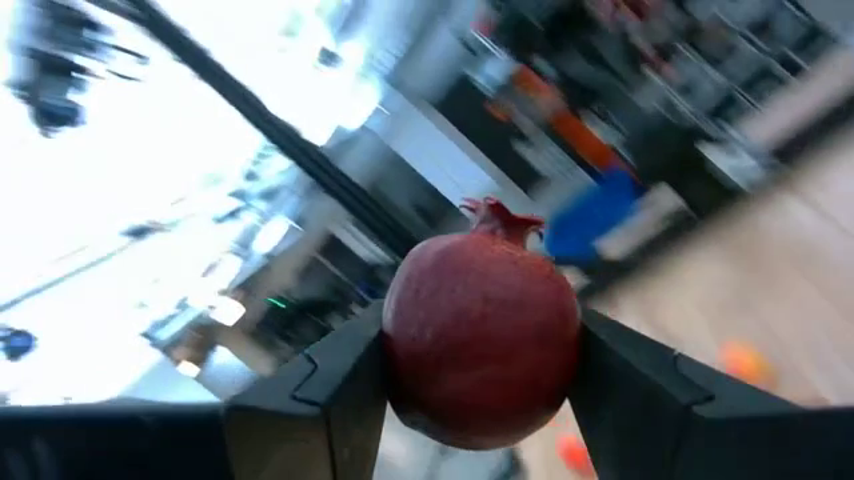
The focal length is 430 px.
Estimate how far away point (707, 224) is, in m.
0.561
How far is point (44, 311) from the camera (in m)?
3.058
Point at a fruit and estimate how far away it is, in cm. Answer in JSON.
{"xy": [482, 322], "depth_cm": 7.9}
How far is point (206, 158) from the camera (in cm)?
354.9
